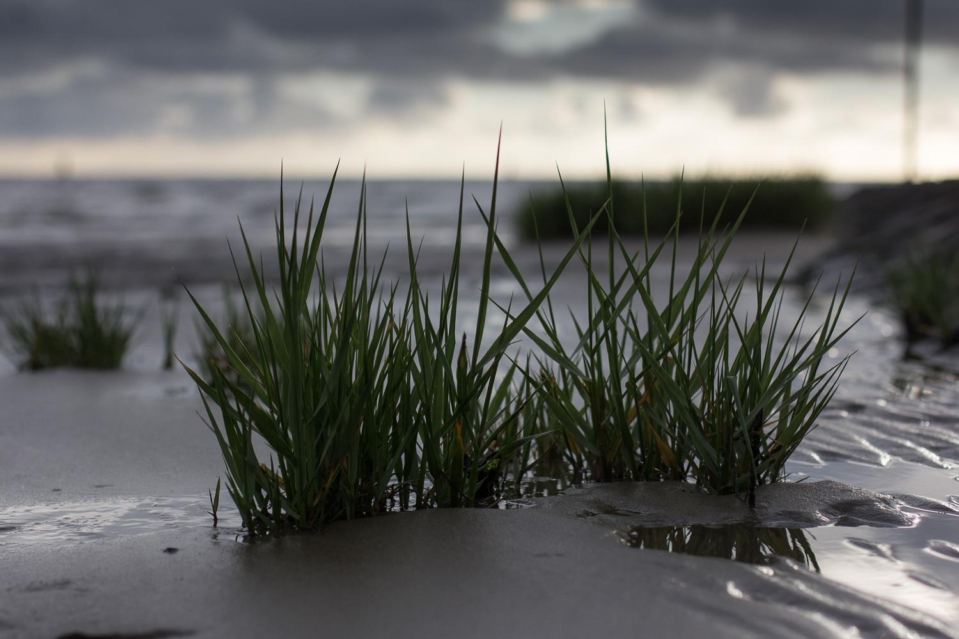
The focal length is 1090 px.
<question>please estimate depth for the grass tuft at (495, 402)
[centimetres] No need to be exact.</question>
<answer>90 centimetres.</answer>
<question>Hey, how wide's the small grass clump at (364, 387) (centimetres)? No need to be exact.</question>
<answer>26 centimetres.</answer>
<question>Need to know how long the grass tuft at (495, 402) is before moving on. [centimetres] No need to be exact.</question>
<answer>51 centimetres.</answer>
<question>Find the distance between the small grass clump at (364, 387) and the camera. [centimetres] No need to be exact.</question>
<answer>81 centimetres.</answer>
